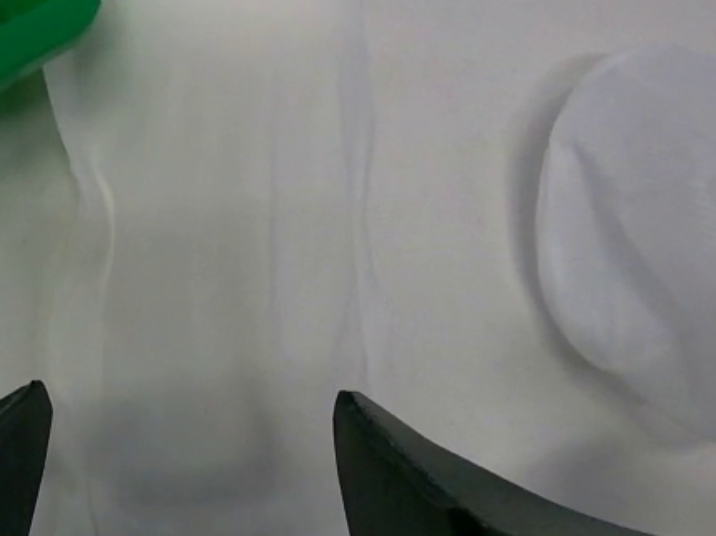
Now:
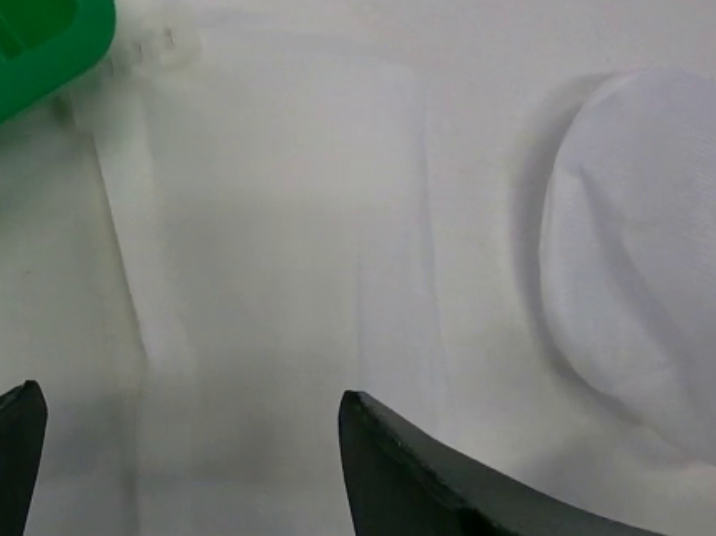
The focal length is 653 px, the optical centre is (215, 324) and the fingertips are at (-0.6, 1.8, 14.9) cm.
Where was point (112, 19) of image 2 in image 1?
out of view
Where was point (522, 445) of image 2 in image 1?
[522, 423]
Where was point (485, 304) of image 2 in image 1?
[483, 281]
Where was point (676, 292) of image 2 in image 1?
[672, 265]
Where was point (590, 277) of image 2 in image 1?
[587, 252]
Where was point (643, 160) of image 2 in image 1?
[637, 134]
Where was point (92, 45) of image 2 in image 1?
[78, 12]
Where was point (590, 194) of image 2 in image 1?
[585, 169]
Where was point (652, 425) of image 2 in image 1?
[654, 404]
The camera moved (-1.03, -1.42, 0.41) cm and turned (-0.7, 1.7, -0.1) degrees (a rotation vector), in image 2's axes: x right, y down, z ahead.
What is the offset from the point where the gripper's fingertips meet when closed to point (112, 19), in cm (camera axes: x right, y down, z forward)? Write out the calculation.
Same point in image 1: out of view, so can't triangulate
Estimated depth ≈ 17.7 cm
Right of the camera = (x - centre x) × depth / focal length = (112 - 215) × 17.7 / 653 = -2.8 cm
Down from the camera = (y - centre y) × depth / focal length = (19 - 324) × 17.7 / 653 = -8.3 cm
From the fingertips = (right, down, depth) - fingertips = (-2.8, -8.3, 17.7) - (-0.6, 1.8, 14.9) = (-2.2, -10.1, 2.8) cm
If I closed now, would that point be between the fingertips? no
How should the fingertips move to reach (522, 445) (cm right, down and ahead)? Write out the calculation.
Same point in image 1: (522, 423)
Lens distortion: small
Corrected for the turn = (522, 423) rotated by (0.7, -1.7, 0.1) degrees = (498, 414)
Disparity in y = 414 - 445 = -31 px
Pixels from centre = 414 - 324 = 90 px
Depth = (focal length × move down - pixels from centre × move ahead) / disparity = (653 × (-1.42) - 90 × 0.41) / (-31) = (-927.26 - 36.9) / (-31) = -964.16 / (-31) = 31.1 cm
Right of the camera ≈ 14.8 cm
Down from the camera ≈ 5.8 cm
From the fingertips = (right, down, depth) - fingertips = (14.8, 5.8, 31.1) - (-0.6, 1.8, 14.9) = (15.4, 4.0, 16.2) cm
If I closed now, would that point be between the fingertips? no
